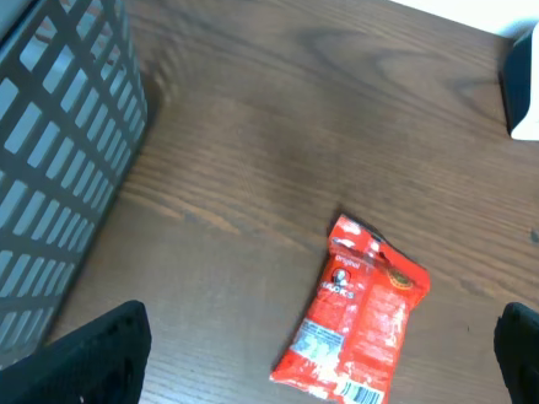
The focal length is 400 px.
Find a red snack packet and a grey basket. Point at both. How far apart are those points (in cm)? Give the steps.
Red snack packet: at (339, 360), depth ≈ 36.0 cm
Grey basket: at (37, 107), depth ≈ 20.1 cm
Difference in the image plane ≈ 25.6 cm
Depth difference = 36.0 - 20.1 = 15.9 cm
Distance = √(difference in the image plane² + depth difference²) = √(25.6² + 15.9²) = 30.1 cm
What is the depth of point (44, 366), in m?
0.064
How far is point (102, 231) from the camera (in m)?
0.392
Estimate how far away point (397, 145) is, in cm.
47.2
